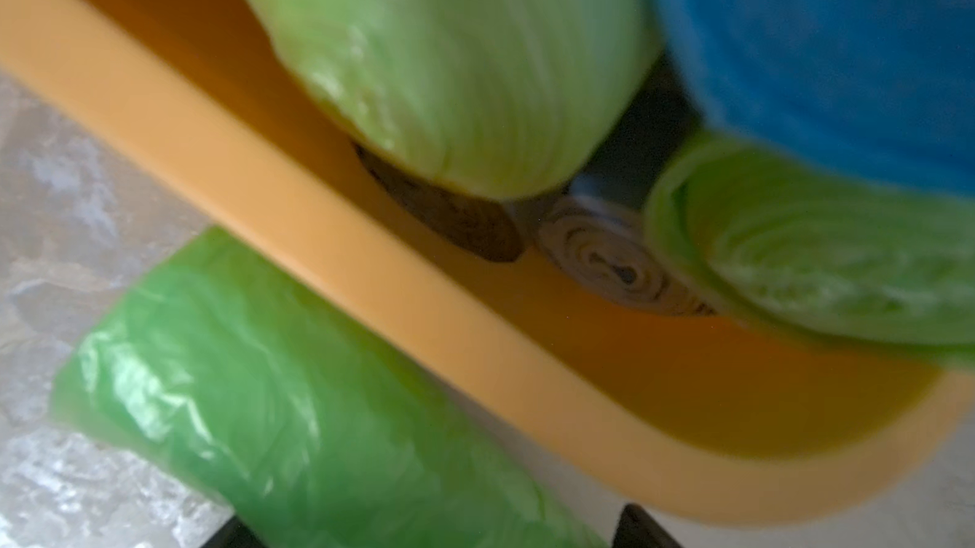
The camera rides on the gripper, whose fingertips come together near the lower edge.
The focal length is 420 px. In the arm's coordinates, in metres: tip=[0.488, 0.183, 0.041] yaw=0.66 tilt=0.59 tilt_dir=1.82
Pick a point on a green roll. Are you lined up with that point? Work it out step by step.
Green roll: at (225, 376)
Going straight down, the gripper lands at: (439, 542)
Offset right in the image ≈ -0.041 m
Offset up in the image ≈ 0.038 m
Image right, in the arm's axes = (cos(yaw), sin(yaw)) = (cos(0.66), sin(0.66)) = (0.790, 0.613)
Image up, in the arm's axes = (-sin(yaw), cos(yaw)) = (-0.613, 0.790)
Move = offset right * image right + offset up * image up = -0.041 * (0.790, 0.613) + 0.038 * (-0.613, 0.790) = (-0.056, 0.005) m
Goal = tip + move = (0.488, 0.183) + (-0.056, 0.005) = (0.432, 0.188) m
Distance to move = sqrt((-0.056)^2 + 0.005^2) = 0.056 m
Lined up (within 0.02 m)? 0.056 >= 0.02, so no
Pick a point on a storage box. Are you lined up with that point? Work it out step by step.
Storage box: at (205, 102)
Going straight down, the gripper lands at: (439, 542)
Offset right in the image ≈ -0.036 m
Offset up in the image ≈ 0.062 m
Image right, in the arm's axes = (cos(yaw), sin(yaw)) = (cos(0.66), sin(0.66)) = (0.790, 0.613)
Image up, in the arm's axes = (-sin(yaw), cos(yaw)) = (-0.613, 0.790)
Move = offset right * image right + offset up * image up = -0.036 * (0.790, 0.613) + 0.062 * (-0.613, 0.790) = (-0.066, 0.027) m
Goal = tip + move = (0.488, 0.183) + (-0.066, 0.027) = (0.422, 0.210) m
Distance to move = sqrt((-0.066)^2 + 0.027^2) = 0.071 m
Lined up (within 0.02 m)? 0.071 >= 0.02, so no
